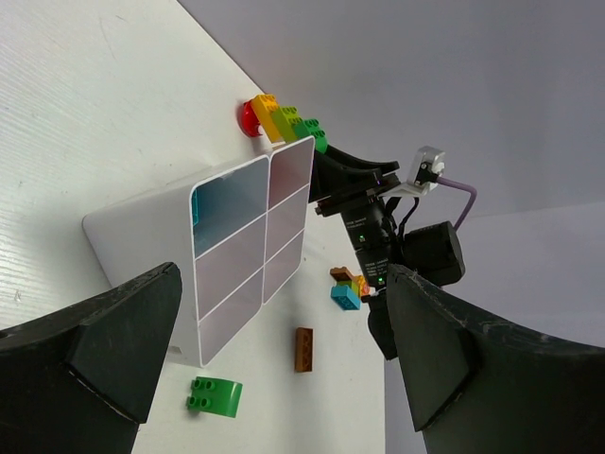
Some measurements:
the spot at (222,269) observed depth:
35 centimeters.
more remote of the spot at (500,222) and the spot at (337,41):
The spot at (500,222).
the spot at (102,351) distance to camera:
9 centimeters.
